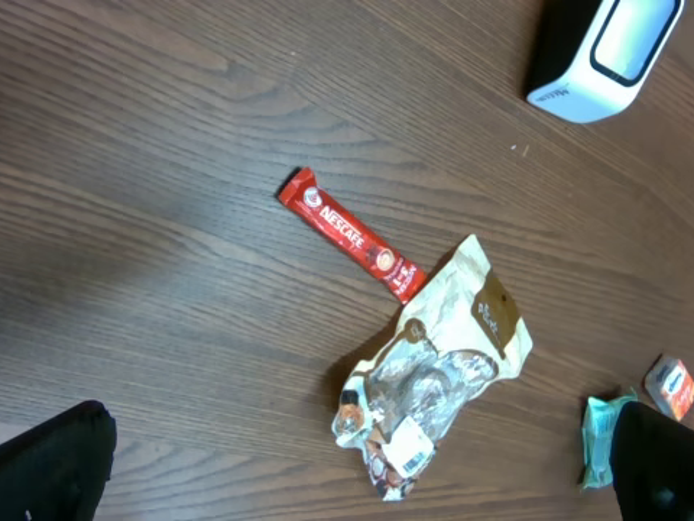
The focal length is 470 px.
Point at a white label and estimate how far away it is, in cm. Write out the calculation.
Position in the image: (409, 447)
Edge pixels: (392, 464), (424, 432)
Size in the image = √((424 − 392)² + (464 − 432)²) = 45 px
True size ≈ 3.9 cm
Distance = focal length × true size / size in the image = 470 × 3.9 / 45 = 40.7 cm
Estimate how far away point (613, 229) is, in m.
0.543
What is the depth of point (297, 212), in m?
0.364
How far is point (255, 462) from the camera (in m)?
0.387
